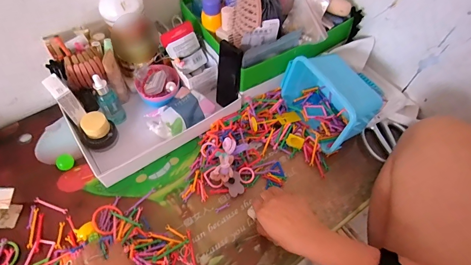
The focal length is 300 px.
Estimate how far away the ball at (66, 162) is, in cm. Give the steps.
Edges: (55, 162), (75, 162)
True size ~ 3.7 cm
Apparent size = 75 - 55 = 20 px
Distance from the camera = focal length * true size / apparent size = 300 * 3.7 / 20 = 55.5 cm
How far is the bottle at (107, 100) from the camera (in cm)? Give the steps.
Edges: (94, 74), (119, 124)
True size ~ 10.6 cm
Apparent size = sqrt((119 - 94)**2 + (124 - 74)**2) = 56 px
Distance from the camera = focal length * true size / apparent size = 300 * 10.6 / 56 = 56.8 cm
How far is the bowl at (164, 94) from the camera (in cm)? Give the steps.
Edges: (133, 82), (180, 82)
True size ~ 9.4 cm
Apparent size = 180 - 133 = 47 px
Distance from the camera = focal length * true size / apparent size = 300 * 9.4 / 47 = 60.0 cm
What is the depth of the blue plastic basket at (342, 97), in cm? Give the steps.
Edges: (297, 56), (358, 134)
True size ~ 19.2 cm
Apparent size = sqrt((358 - 297)**2 + (134 - 56)**2) = 99 px
Distance from the camera = focal length * true size / apparent size = 300 * 19.2 / 99 = 58.2 cm
